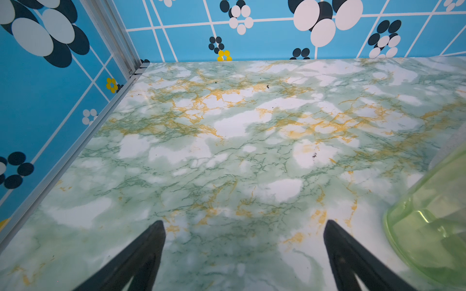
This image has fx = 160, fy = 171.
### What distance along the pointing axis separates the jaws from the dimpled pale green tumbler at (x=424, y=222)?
I'd say 0.022 meters.

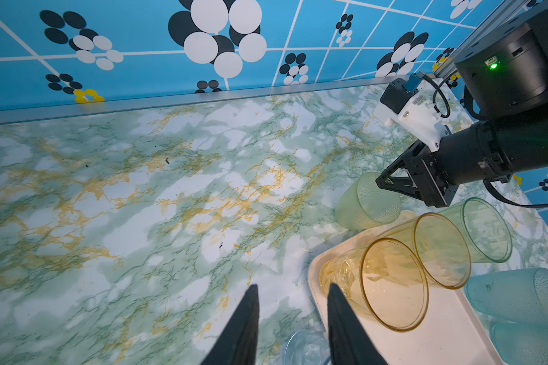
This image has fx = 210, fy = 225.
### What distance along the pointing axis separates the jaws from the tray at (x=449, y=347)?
I'd say 0.133 meters.

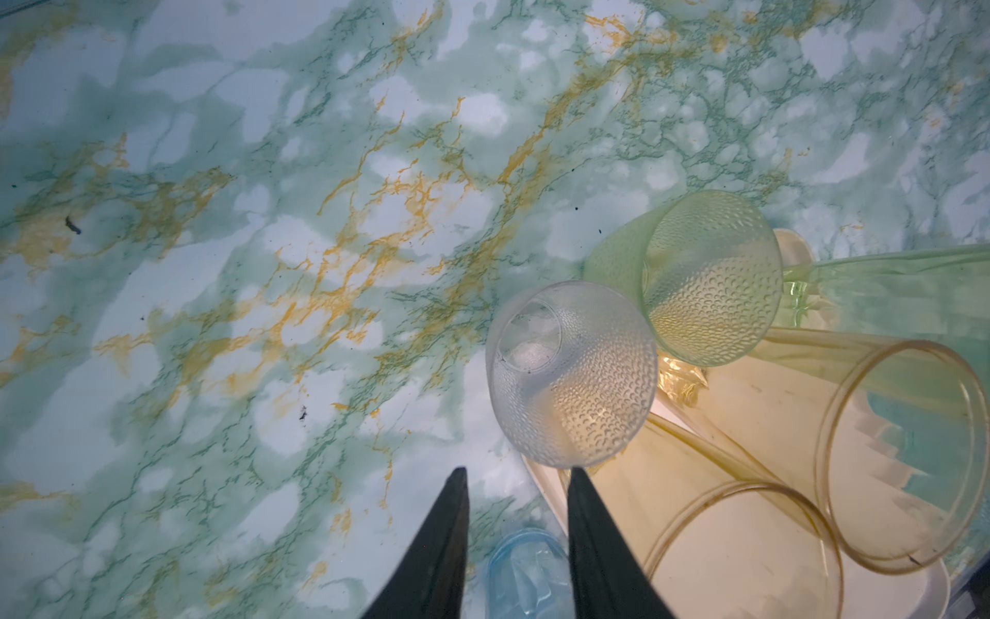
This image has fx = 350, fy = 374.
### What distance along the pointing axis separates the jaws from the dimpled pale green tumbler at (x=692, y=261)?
I'd say 0.091 meters.

